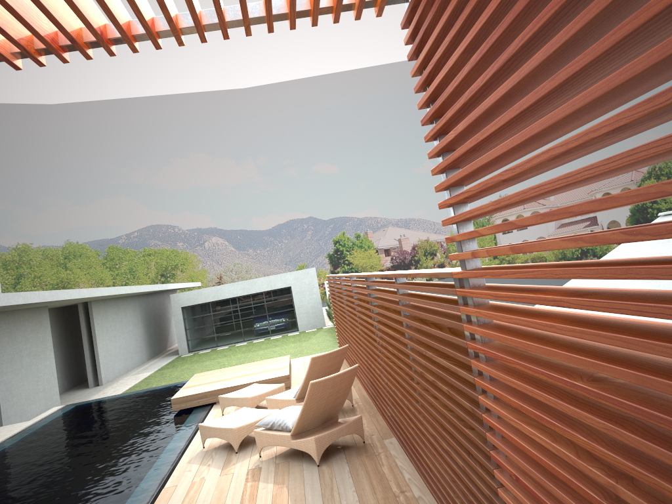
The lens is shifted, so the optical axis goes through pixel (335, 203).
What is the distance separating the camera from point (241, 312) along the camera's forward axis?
2697 centimetres

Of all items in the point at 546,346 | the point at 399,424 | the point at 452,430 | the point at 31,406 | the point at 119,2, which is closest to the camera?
the point at 546,346

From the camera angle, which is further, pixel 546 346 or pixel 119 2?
pixel 119 2

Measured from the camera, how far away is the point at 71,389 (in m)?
21.0

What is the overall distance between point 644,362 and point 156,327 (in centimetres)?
3012

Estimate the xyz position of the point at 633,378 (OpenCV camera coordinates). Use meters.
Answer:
(0.72, 0.43, 1.41)

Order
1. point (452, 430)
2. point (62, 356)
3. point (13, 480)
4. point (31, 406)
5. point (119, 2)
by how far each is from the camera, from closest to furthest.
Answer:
point (119, 2) < point (452, 430) < point (13, 480) < point (31, 406) < point (62, 356)

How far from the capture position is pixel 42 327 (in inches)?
645

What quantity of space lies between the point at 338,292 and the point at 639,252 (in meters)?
7.11

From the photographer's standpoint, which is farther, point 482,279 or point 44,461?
point 44,461

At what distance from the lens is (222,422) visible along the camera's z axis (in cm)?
712

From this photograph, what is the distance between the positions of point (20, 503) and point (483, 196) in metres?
6.46

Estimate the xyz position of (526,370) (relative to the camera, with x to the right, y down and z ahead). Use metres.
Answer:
(0.69, 0.60, 2.09)

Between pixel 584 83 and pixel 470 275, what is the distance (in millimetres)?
1194

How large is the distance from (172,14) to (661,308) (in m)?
2.26

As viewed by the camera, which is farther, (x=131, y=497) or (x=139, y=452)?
(x=139, y=452)

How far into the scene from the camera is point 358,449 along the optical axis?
19.6 feet

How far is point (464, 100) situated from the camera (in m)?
2.23

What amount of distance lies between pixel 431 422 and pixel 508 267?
217cm

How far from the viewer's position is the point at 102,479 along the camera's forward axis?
6.65m

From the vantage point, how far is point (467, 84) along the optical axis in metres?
2.31

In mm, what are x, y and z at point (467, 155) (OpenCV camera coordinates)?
(551, -201, 2428)

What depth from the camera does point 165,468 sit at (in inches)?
260
